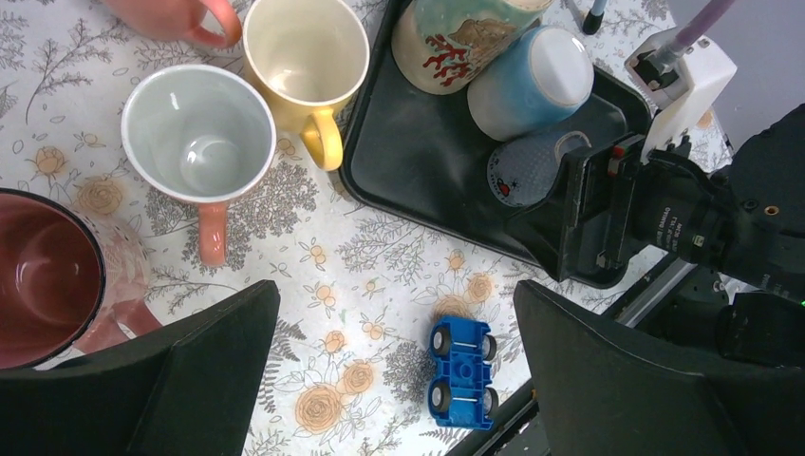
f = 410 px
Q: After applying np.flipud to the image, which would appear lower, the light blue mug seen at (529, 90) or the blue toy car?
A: the light blue mug
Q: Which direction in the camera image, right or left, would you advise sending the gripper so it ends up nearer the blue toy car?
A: right
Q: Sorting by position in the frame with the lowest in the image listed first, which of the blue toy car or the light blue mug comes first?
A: the blue toy car
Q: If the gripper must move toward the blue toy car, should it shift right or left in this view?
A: right
